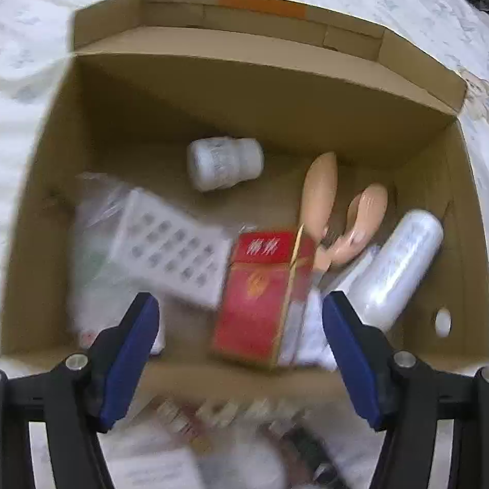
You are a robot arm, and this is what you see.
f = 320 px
- Which one is physically more compact, the red packet or the white jar?
A) the white jar B) the red packet
- A)
- What horizontal direction, left or right, takes the white perforated tray seen at column 170, row 253 to the cardboard box seen at column 465, row 243 in this picture?
A) left B) right
- B)
- Image-space vertical direction needed to move the white jar onto the red packet: up or down?
A) up B) down
- B)
- Camera directions only: what left/right, up/down and forward/back move takes the white perforated tray seen at column 170, row 253 to the red packet seen at column 265, row 299?
A) right 5.9 cm; down 2.7 cm; back 0.8 cm B) left 5.9 cm; down 2.7 cm; back 0.8 cm C) right 5.9 cm; up 2.7 cm; back 0.8 cm D) left 5.9 cm; up 2.7 cm; back 0.8 cm
- A)
- Where is the white jar relative to the cardboard box seen at column 465, row 243 in the image, left or right?
A) right B) left
- B)
